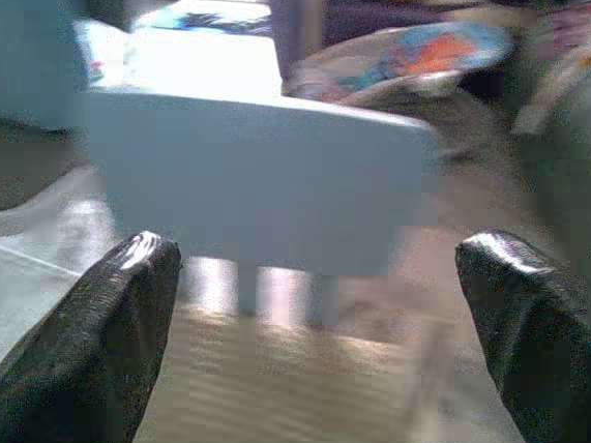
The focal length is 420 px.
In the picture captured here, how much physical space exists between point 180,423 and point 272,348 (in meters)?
0.119

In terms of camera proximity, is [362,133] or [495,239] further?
[362,133]

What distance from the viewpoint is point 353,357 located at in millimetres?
457

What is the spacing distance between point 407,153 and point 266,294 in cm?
24.4

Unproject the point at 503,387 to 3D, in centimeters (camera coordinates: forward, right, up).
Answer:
(8.5, 4.2, -3.3)

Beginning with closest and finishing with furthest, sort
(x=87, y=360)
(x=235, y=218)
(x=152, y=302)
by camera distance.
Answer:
1. (x=87, y=360)
2. (x=152, y=302)
3. (x=235, y=218)

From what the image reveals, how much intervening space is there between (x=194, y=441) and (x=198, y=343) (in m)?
0.106

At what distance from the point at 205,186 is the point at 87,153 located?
14.5cm

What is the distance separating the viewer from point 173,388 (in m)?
0.423

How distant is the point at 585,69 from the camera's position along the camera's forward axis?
1043 millimetres

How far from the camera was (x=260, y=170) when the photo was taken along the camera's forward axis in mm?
435

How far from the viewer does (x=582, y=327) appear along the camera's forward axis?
0.213 ft

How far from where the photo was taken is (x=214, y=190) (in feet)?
1.508

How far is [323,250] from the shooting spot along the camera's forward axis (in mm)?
469

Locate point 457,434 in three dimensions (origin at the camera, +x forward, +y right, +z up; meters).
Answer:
(0.791, 0.305, -0.399)

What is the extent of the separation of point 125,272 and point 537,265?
76 mm

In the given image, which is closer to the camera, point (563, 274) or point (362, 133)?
point (563, 274)

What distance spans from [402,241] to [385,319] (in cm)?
55.7

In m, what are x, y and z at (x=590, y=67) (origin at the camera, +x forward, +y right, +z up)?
(1.034, 0.720, 0.375)

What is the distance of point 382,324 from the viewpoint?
0.948 m

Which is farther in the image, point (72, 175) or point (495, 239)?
point (72, 175)

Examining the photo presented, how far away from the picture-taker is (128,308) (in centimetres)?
7.3

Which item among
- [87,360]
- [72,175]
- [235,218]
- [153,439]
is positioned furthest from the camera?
[72,175]
